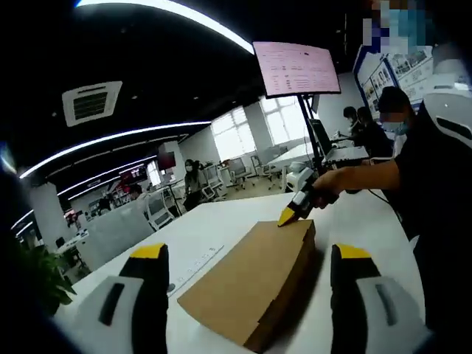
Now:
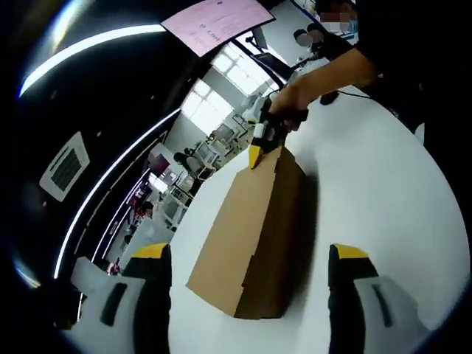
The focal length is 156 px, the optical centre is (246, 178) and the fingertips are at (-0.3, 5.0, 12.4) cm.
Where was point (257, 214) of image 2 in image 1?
[281, 270]
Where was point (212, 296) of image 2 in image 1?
[217, 323]
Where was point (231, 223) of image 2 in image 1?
[250, 267]
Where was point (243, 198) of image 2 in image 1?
[267, 250]
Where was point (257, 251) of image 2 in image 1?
[277, 297]
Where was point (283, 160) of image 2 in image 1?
[309, 232]
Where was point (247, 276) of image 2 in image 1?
[264, 314]
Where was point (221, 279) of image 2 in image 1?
[232, 312]
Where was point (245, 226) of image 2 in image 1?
[268, 275]
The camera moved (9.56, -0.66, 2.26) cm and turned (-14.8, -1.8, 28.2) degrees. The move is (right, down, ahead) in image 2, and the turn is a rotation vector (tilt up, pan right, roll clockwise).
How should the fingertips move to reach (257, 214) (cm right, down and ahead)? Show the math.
Match in image 1: (281, 270)
Lens distortion: too large to triangulate
Depth by eye: about 21.7 cm
Right of the camera: about 1.5 cm
Down from the camera: about 5.2 cm
Offset = (right, down, depth) - fingertips = (1.5, 5.2, 21.7) - (-0.3, 5.0, 12.4) = (1.8, 0.2, 9.3) cm
If I closed now, would that point be between the fingertips? no
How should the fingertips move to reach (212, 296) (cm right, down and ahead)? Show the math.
Match in image 1: (217, 323)
Lens distortion: too large to triangulate
Depth by eye: about 15.9 cm
Right of the camera: about -4.5 cm
Down from the camera: about 15.6 cm
Offset = (right, down, depth) - fingertips = (-4.5, 15.6, 15.9) - (-0.3, 5.0, 12.4) = (-4.2, 10.6, 3.5) cm
If I closed now, would that point be between the fingertips? no
